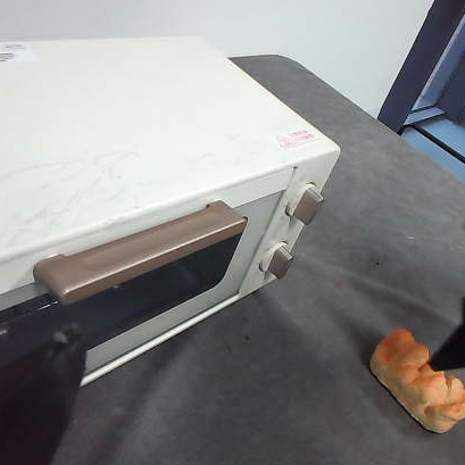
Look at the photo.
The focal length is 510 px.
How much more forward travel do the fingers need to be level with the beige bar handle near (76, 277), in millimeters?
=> The gripper's remaining advance to be level with the beige bar handle near (76, 277) is 137mm.
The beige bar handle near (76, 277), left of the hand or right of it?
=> Aligning the TCP with the beige bar handle near (76, 277) requires a shift to the left.
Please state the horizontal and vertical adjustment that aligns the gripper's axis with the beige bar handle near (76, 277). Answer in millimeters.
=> To line the gripper up with the beige bar handle near (76, 277) in its own frame, it should move 106mm left and 54mm down.
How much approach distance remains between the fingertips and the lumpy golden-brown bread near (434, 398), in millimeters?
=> Depth-wise, along the approach, the lumpy golden-brown bread near (434, 398) lies in front of the fingers by 295mm.
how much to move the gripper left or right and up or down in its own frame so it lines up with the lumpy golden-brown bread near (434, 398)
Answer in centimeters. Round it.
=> To line the gripper up with the lumpy golden-brown bread near (434, 398) in its own frame, it should move 15cm right and 26cm down.
